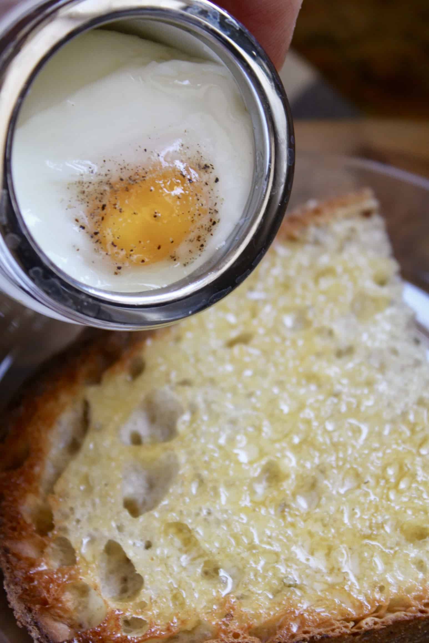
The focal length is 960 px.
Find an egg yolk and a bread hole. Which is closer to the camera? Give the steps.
Egg yolk: pixel (151, 214), depth ≈ 18.6 cm
Bread hole: pixel (65, 441), depth ≈ 22.2 cm
Depths: 18.6 < 22.2
Answer: egg yolk
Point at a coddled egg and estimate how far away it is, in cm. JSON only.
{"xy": [131, 160], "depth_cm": 18.8}
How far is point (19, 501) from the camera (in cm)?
21.1
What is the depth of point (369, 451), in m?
0.22
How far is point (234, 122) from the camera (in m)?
0.19
